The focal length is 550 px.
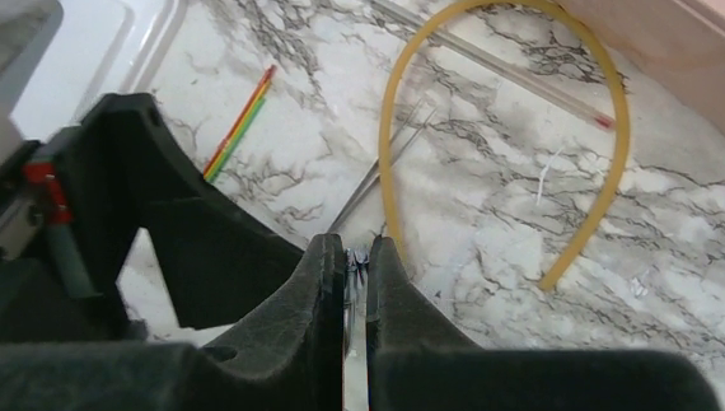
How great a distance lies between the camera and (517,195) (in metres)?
0.338

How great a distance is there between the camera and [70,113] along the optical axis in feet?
1.412

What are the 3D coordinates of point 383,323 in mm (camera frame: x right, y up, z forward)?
(3, -18, 87)

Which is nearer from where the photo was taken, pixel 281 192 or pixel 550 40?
pixel 550 40

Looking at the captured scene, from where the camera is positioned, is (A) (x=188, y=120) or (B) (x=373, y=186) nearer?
(B) (x=373, y=186)

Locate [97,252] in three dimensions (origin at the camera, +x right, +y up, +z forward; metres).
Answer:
(-0.080, -0.014, 0.169)

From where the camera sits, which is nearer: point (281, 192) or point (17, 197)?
point (17, 197)

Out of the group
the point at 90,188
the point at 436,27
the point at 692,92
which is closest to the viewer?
the point at 90,188

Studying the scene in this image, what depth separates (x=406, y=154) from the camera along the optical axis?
0.362m

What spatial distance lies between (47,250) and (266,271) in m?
0.082

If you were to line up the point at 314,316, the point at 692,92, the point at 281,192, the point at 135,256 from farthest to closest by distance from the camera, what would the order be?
the point at 135,256 > the point at 281,192 > the point at 692,92 > the point at 314,316

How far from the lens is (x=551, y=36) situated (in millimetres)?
345

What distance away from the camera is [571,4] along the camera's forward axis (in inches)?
12.51

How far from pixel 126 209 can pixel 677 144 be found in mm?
295

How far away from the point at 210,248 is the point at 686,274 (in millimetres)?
258

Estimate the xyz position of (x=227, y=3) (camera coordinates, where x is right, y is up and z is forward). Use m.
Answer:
(-0.104, 0.156, 0.421)

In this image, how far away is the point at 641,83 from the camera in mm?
325

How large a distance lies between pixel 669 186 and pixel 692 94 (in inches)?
2.12

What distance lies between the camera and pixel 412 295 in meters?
0.101

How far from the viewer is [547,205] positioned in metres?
0.332

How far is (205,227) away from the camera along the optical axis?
20.9cm

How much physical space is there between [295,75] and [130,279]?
0.629 ft

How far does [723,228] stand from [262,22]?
0.333 metres
